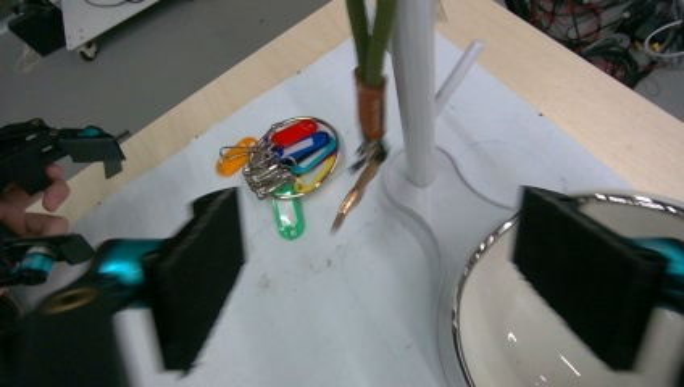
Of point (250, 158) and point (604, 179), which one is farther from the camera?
point (250, 158)
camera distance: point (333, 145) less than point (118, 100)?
yes
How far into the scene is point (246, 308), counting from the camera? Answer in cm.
27.9 centimetres
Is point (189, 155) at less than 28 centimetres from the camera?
no
